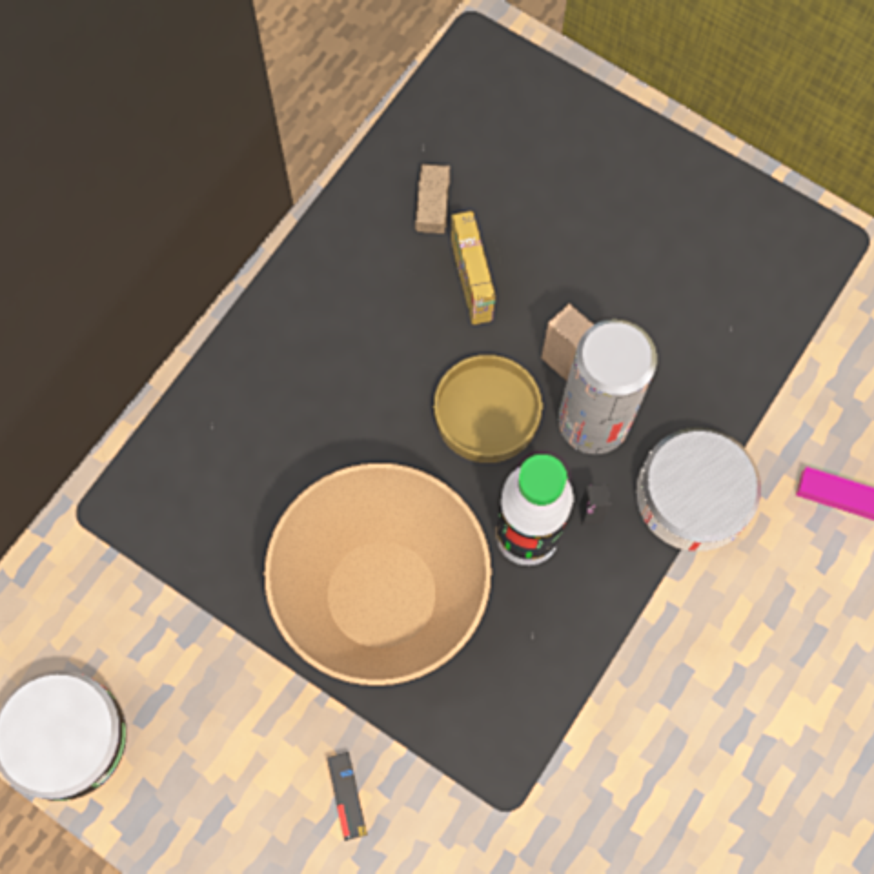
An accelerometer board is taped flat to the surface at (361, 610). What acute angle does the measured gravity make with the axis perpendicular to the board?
About 0 degrees.
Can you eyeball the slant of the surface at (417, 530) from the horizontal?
About 59 degrees.
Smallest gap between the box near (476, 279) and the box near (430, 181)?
About 1 cm.
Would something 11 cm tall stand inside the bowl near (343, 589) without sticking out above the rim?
Nope.
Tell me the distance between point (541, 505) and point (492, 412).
About 17 cm.
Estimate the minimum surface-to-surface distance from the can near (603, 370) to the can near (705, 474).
About 2 cm.
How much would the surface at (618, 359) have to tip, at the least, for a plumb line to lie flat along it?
About 90 degrees.
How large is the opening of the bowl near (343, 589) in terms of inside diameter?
About 14 cm.
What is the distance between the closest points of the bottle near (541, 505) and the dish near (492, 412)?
About 4 cm.
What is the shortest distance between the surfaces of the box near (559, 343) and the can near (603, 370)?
About 1 cm.
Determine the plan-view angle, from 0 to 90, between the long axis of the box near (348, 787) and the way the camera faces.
About 15 degrees.
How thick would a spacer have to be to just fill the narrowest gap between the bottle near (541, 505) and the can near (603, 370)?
About 5 cm.
